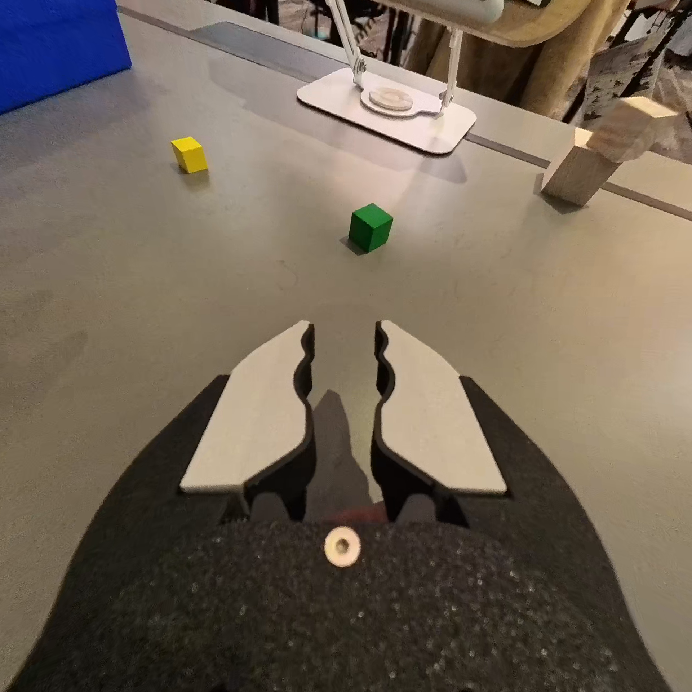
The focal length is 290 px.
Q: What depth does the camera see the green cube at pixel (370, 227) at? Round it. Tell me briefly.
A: The green cube at pixel (370, 227) sits about 0.23 m away.
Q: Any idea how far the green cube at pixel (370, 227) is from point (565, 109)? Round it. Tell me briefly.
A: About 3.53 m.
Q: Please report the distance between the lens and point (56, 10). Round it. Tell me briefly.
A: The depth is 0.29 m.
